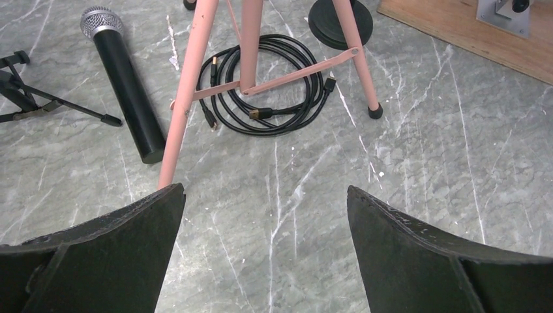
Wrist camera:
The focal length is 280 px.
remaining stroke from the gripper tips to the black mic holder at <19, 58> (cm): 24
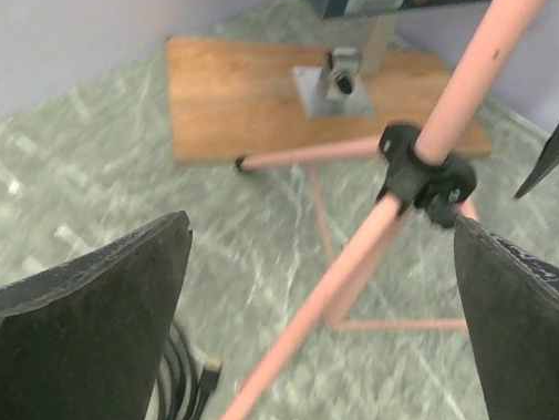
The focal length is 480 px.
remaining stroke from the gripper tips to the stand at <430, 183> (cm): 8
